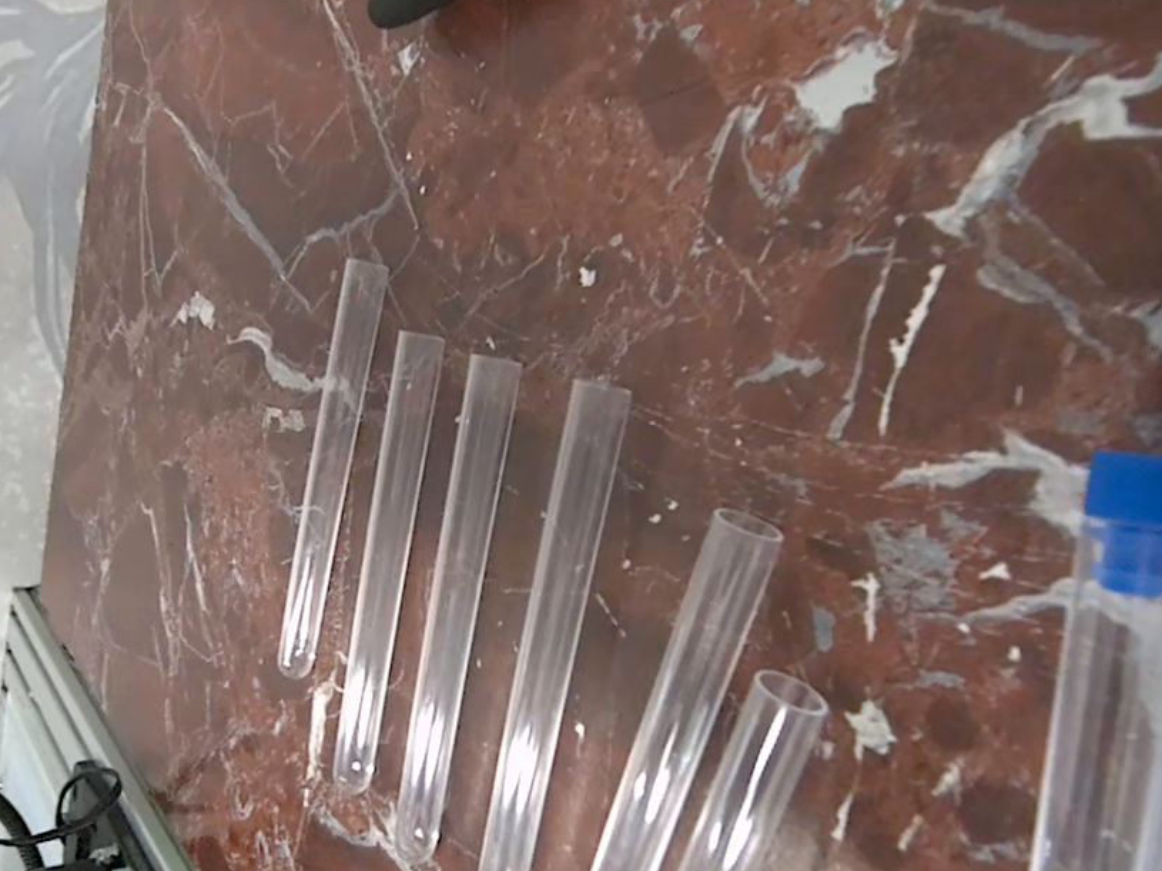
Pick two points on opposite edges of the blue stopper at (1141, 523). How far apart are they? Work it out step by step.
True size ≈ 2.0 cm
Edge pixels: (1133, 595), (1150, 455)
Size in the image = sqrt((1150 - 1133)^2 + (595 - 455)^2) = 141 px
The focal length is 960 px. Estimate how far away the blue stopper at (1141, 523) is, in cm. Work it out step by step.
Distance = focal length * true size / size in the image = 960 * 2.0 / 141 = 13.6 cm
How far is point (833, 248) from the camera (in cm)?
20.3
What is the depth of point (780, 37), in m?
0.22
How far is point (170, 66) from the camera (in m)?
0.52
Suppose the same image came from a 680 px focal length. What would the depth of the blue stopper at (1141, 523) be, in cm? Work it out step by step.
Distance = focal length * true size / size in the image = 680 * 2.0 / 141 = 9.6 cm
